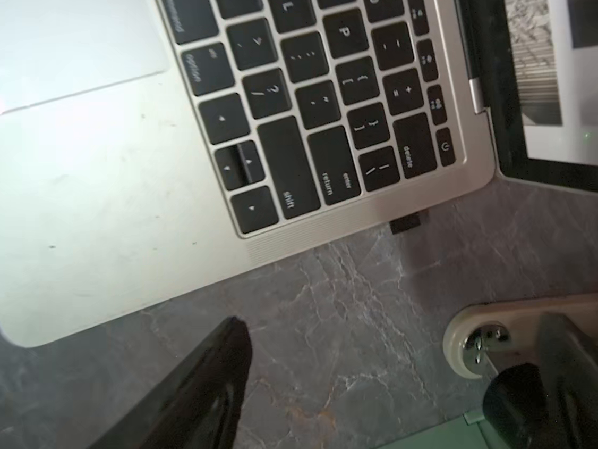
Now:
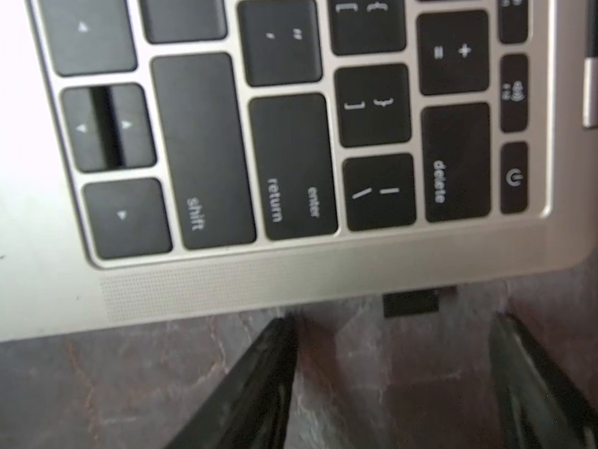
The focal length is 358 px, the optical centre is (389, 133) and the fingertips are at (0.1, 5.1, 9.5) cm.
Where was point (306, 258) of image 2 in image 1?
[347, 210]
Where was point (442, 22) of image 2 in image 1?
[395, 78]
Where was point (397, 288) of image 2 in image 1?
[397, 216]
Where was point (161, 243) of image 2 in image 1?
[272, 219]
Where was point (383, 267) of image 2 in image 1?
[388, 207]
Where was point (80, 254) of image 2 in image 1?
[233, 233]
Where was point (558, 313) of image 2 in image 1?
[487, 215]
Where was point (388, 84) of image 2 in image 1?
[374, 113]
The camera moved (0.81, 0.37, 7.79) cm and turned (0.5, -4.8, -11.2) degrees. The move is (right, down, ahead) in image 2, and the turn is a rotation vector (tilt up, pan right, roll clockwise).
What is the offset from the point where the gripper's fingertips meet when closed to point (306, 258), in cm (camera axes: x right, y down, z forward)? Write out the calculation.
Match in image 1: (347, 210)
Lens distortion: small
Without the rotation = (347, 210) rotated by (-0.5, 4.8, 11.2) degrees = (363, 206)
Disparity in x = 363 − 306 = 57 px
Pixels from centre = 363 − 389 = -26 px
Depth = (focal length × move right − pixels from centre × move ahead) ÷ disparity = (358 × 0.81 − (-26) × 7.79) ÷ 57 = (289.98 − (-202.54)) ÷ 57 = 492.52 ÷ 57 = 8.6 cm
Right of the camera ≈ -2.0 cm
Down from the camera ≈ 2.8 cm
Offset = (right, down, depth) − fingertips = (-2.0, 2.8, 8.6) − (0.1, 5.1, 9.5) = (-2.1, -2.3, -0.9) cm
Between the fingers? no
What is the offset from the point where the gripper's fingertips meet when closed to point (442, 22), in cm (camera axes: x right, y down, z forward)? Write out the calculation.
Match in image 1: (395, 78)
Lens distortion: small
Without the rotation = (395, 78) rotated by (-0.5, 4.8, 11.2) degrees = (435, 86)
Disparity in y = 86 − 22 = 64 px
Pixels from centre = 86 − 133 = -47 px
Depth = (focal length × move down − pixels from centre × move ahead) ÷ disparity = (358 × 0.37 − (-47) × 7.79) ÷ 64 = (132.46 − (-366.13)) ÷ 64 = 498.59 ÷ 64 = 7.8 cm
Right of the camera ≈ 1.2 cm
Down from the camera ≈ -2.2 cm
Offset = (right, down, depth) − fingertips = (1.2, -2.2, 7.8) − (0.1, 5.1, 9.5) = (1.1, -7.3, -1.7) cm
Between the fingers? no
